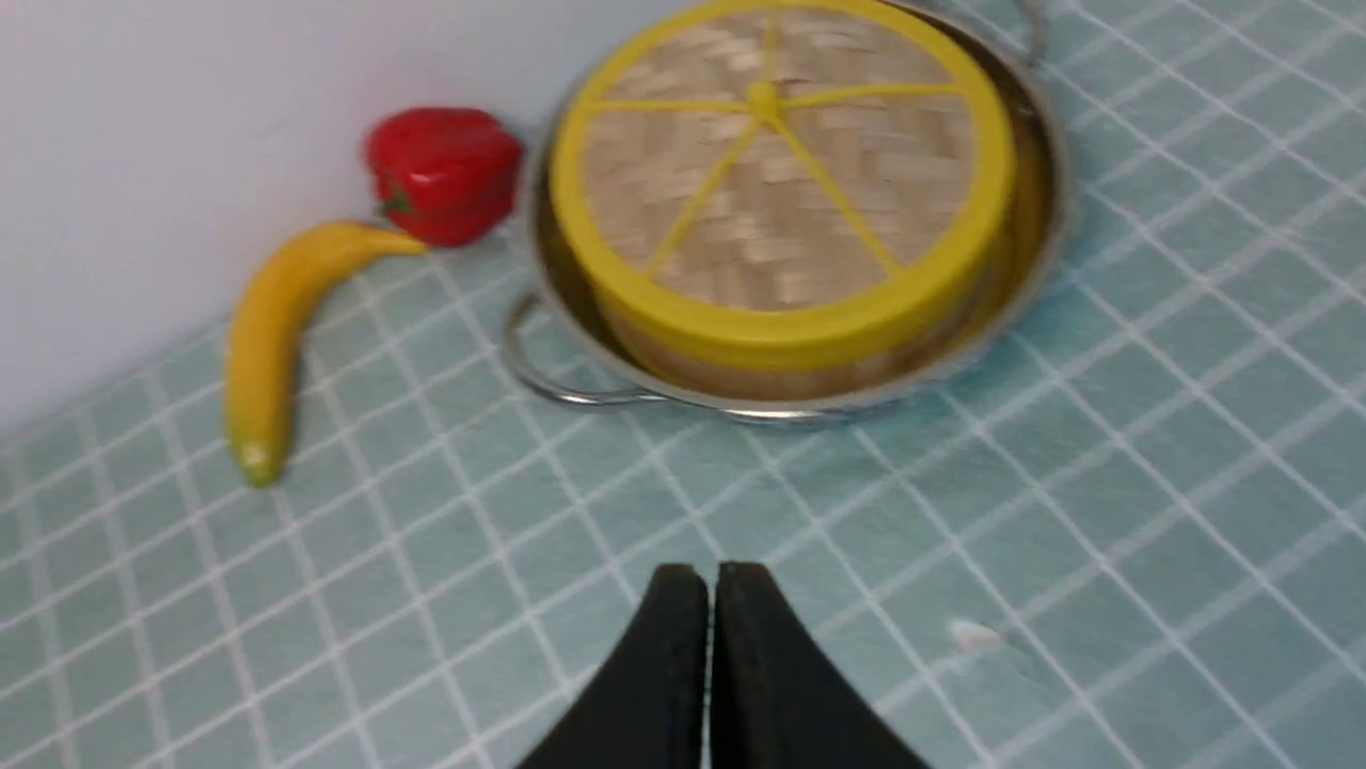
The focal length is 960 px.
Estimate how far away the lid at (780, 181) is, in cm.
44.1
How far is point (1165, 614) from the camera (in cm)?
39.5
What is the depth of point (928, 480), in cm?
44.9
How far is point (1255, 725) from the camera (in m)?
0.365
